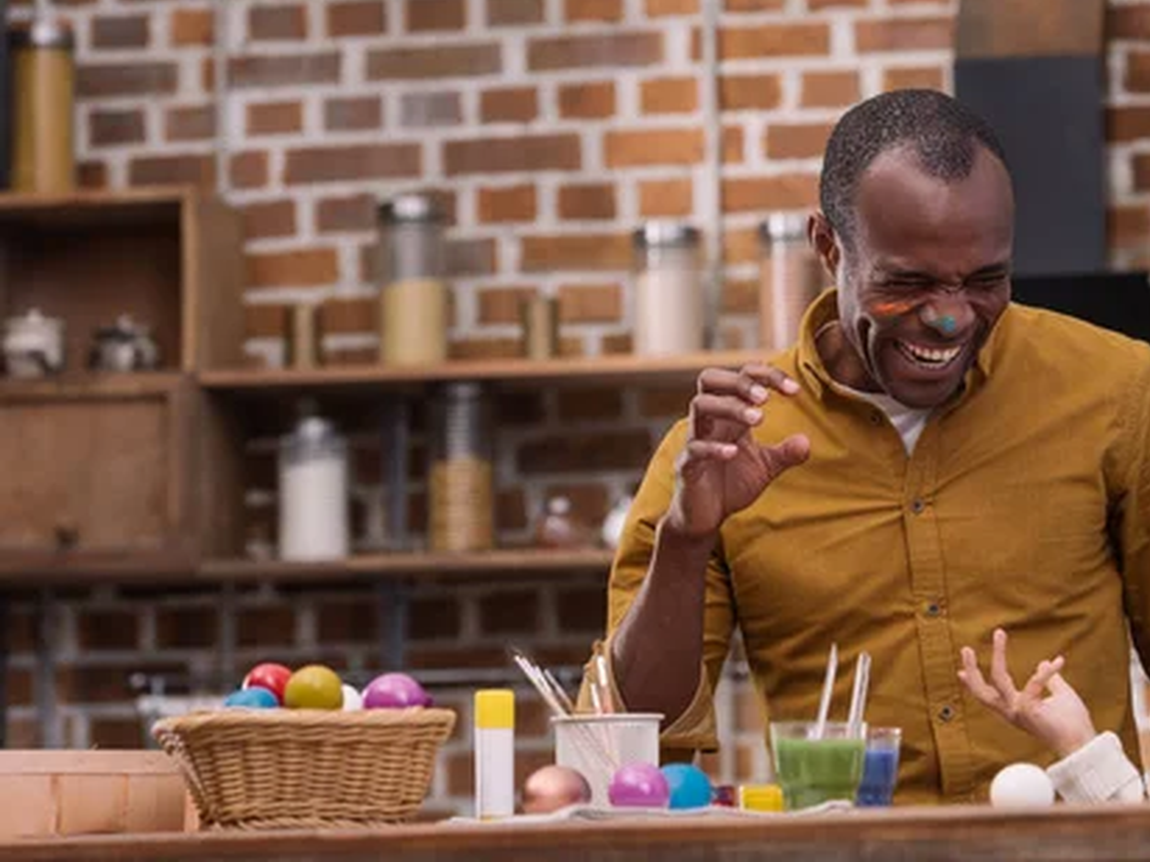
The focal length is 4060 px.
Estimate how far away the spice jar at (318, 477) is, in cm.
654.6
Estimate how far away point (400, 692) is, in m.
3.39
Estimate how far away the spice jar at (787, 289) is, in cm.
638.3
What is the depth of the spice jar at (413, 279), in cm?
659.6
